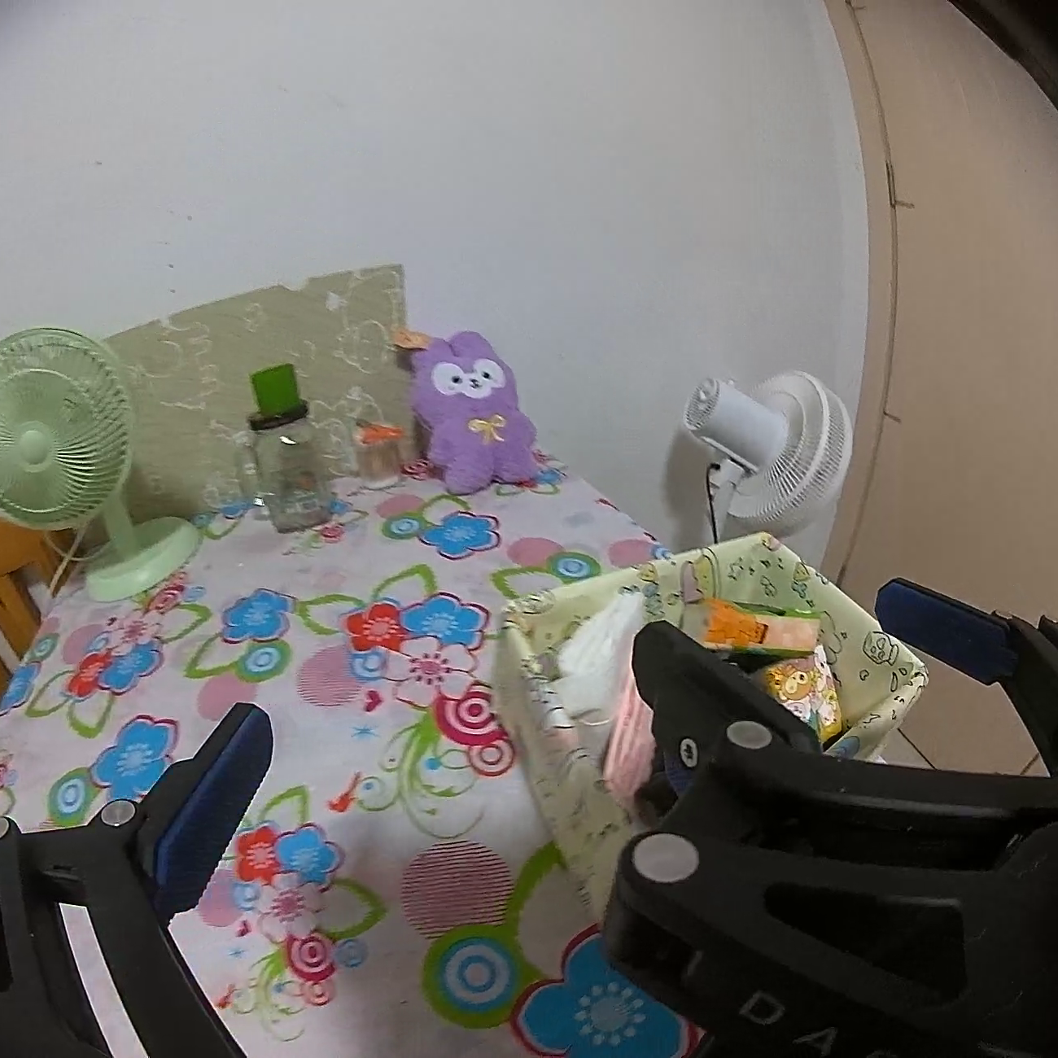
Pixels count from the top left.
Someone directly behind the camera, looking where it looks, wants to face the green desk fan. Should they turn right or left?
left

When pixel columns are numbered from the right, which object has the smaller column index, the purple plush or the green desk fan?
the purple plush

If the purple plush were moved to exactly where the green desk fan is, would it look bigger in the photo?
yes

Is `depth(the green desk fan) - depth(the purple plush)` positive or negative?
negative

